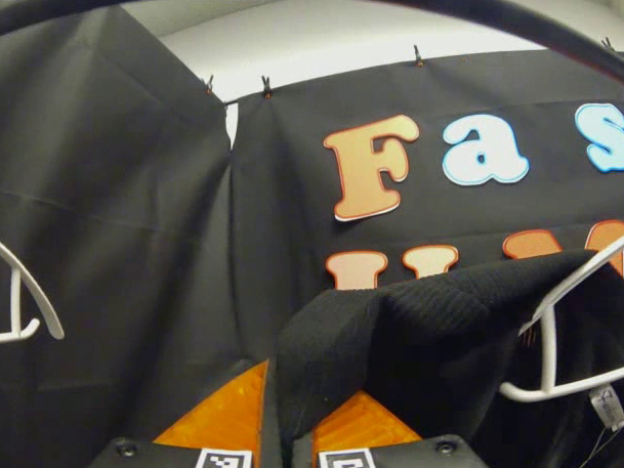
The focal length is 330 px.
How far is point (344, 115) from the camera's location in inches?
38.54

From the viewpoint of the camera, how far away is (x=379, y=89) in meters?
0.957

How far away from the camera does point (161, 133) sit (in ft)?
2.615

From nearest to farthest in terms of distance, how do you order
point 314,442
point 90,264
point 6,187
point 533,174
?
1. point 314,442
2. point 6,187
3. point 90,264
4. point 533,174

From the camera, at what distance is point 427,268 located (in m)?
0.740

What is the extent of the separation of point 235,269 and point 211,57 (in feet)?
3.984

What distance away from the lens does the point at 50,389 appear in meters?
0.379

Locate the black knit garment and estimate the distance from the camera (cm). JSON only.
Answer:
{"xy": [412, 338], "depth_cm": 13.4}

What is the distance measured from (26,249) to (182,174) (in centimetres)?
53.2

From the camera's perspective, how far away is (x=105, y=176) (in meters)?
0.596

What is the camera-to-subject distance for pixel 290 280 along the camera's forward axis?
2.954ft

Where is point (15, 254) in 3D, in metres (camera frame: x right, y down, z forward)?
(-0.476, 0.051, 0.369)

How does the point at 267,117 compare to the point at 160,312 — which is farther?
the point at 267,117

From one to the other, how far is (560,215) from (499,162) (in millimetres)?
228

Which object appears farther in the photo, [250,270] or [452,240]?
[250,270]

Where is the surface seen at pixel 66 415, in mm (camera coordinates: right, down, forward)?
(-445, 405, 388)

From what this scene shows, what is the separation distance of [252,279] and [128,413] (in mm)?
539

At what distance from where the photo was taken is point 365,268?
2.647ft
